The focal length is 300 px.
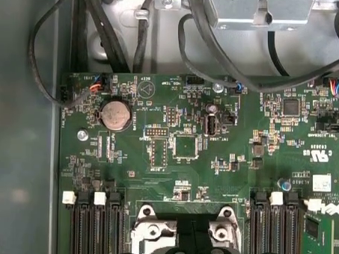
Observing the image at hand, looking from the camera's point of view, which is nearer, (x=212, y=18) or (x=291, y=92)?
(x=212, y=18)

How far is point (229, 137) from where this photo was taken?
0.208 m

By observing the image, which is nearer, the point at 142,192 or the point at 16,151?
the point at 16,151

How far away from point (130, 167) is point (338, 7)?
0.648 feet

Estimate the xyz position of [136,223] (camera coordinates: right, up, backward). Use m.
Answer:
(-0.023, -0.066, -0.207)

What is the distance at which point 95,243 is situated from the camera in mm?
209

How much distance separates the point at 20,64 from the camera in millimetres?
161

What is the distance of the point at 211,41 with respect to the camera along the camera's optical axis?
14.7 centimetres

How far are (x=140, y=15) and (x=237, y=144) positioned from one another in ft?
0.389

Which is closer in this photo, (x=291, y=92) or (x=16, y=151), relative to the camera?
(x=16, y=151)

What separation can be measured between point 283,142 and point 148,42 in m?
0.123

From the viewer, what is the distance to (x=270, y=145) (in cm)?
20.6

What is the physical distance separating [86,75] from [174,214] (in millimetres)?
116

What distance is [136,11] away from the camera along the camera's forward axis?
0.718ft

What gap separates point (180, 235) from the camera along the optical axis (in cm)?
13.3

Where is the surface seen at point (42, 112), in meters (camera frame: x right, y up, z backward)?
(-0.081, 0.009, -0.189)

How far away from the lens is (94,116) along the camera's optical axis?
0.211m
